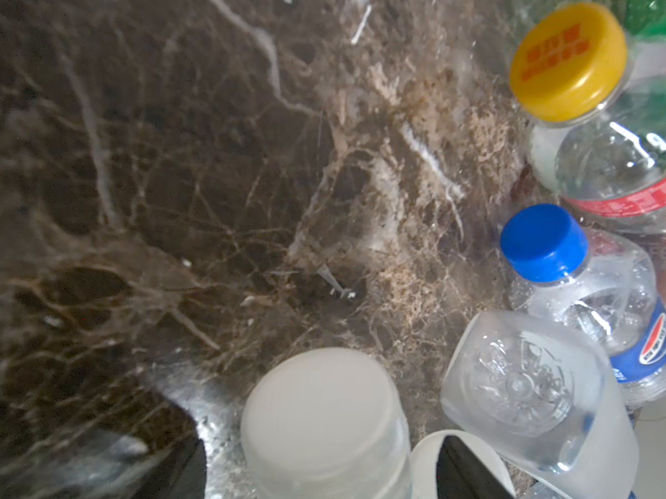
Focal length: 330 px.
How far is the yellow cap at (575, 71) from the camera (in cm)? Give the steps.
Real span ~ 3.2 cm
Edge pixels: (539, 23), (599, 103)
Span in pixels = sqrt((599 - 539)**2 + (103 - 23)**2) = 100 px
Depth = focal length * real span / span in pixels = 330 * 3.2 / 100 = 10.6 cm
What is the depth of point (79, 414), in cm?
7.9
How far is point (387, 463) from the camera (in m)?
0.072
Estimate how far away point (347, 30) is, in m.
0.098
